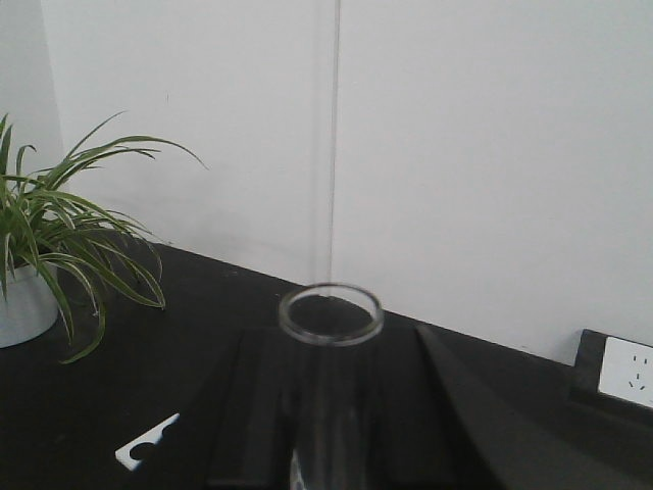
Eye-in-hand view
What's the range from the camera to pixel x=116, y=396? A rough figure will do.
67 cm.
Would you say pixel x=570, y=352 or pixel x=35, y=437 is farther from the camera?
Pixel x=570, y=352.
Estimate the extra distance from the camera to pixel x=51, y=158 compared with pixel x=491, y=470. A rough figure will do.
114 cm.
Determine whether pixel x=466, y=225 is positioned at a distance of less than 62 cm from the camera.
No.
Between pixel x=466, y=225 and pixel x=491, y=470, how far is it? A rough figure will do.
75 cm.
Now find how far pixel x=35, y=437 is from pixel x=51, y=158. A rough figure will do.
80 cm.
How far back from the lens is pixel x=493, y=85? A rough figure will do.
71 cm.
